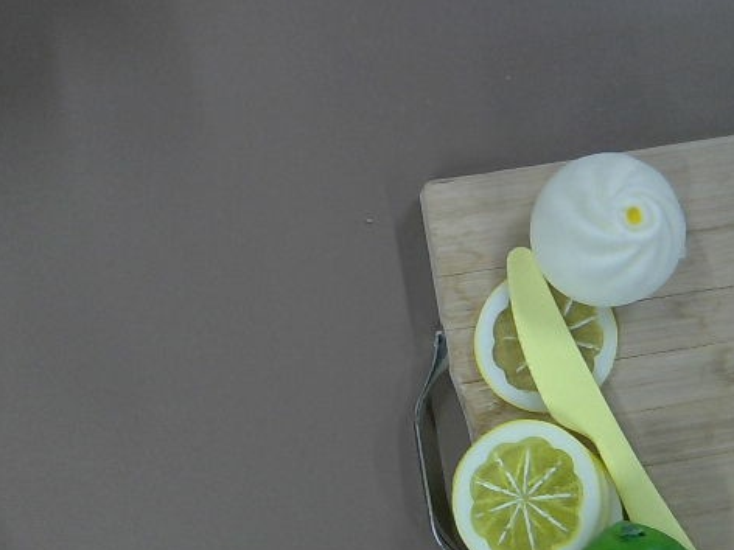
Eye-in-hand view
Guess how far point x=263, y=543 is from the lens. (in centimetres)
30.0cm
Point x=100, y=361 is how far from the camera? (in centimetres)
31.0cm
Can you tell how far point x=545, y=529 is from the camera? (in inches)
10.6in
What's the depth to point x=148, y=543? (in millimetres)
300mm
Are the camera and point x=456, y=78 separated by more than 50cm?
no
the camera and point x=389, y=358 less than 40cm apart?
yes
